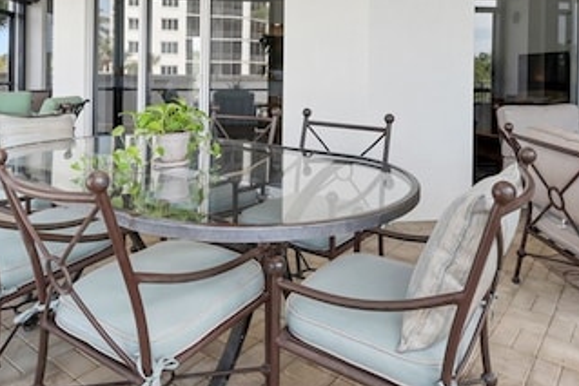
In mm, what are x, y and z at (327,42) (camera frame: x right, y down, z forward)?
(292, -1151, 3749)

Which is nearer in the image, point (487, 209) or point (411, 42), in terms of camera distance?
point (487, 209)

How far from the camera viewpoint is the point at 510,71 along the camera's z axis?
4.17 meters

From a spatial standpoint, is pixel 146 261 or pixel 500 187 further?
pixel 146 261

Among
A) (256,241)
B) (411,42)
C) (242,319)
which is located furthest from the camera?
(411,42)

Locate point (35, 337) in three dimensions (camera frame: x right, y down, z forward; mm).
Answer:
(-1014, 562, 2223)

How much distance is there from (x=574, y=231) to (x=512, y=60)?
243 centimetres

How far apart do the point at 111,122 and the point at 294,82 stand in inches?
118

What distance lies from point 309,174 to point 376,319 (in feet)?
2.68

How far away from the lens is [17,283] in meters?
1.77

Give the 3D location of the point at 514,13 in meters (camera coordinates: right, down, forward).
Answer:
(1.91, -1.53, 4.08)

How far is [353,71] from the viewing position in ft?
11.9

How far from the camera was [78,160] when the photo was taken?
232 cm

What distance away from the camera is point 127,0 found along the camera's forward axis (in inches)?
220

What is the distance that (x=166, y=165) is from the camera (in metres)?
2.11

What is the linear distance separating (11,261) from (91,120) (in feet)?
15.7

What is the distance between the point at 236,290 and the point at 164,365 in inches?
11.5

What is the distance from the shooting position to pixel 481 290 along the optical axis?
1.27 m

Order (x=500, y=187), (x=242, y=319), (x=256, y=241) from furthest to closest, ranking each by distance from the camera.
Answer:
(x=242, y=319) > (x=256, y=241) > (x=500, y=187)

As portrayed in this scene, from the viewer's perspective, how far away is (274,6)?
4.36 meters

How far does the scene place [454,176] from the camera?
3.84 m

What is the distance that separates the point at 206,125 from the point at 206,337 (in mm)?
1060

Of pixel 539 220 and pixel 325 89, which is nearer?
pixel 539 220
